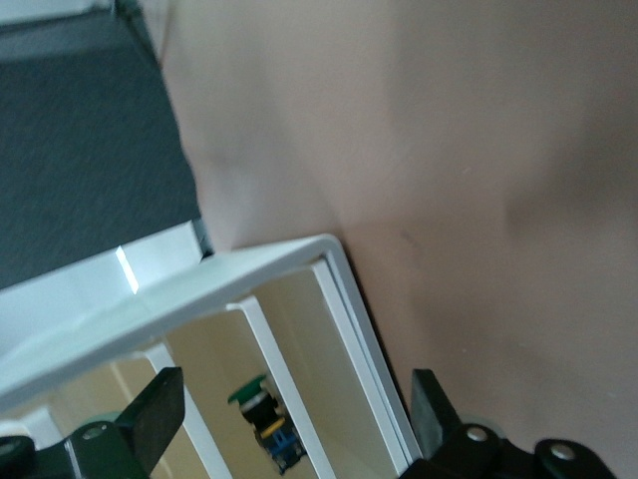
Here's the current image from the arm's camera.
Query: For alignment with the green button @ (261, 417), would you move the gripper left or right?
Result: left
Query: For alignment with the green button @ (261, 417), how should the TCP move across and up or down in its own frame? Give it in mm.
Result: 42 mm to the left and 101 mm down
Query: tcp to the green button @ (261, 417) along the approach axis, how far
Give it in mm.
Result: 157 mm
